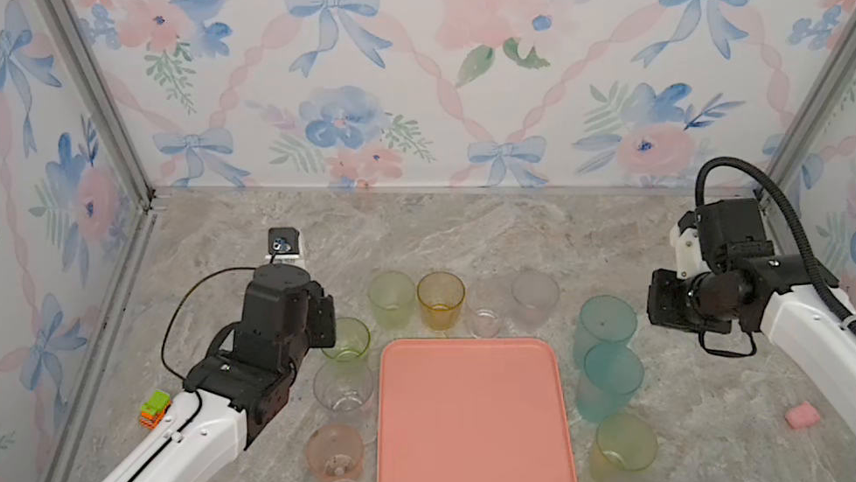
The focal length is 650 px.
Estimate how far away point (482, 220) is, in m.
1.21
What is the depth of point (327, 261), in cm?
114.6
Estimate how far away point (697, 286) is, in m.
0.75
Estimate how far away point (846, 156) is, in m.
1.07
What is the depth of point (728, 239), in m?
0.69
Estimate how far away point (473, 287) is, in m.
1.01
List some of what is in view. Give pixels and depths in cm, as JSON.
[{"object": "yellow green cup", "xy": [630, 444], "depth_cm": 83.7}, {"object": "clear textured cup", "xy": [536, 295], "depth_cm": 100.0}, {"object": "amber yellow cup", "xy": [434, 288], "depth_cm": 104.7}, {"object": "pink tinted glass", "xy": [333, 450], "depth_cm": 88.7}, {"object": "clear frosted cup", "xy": [487, 313], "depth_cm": 106.1}]
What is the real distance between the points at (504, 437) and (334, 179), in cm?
60.3
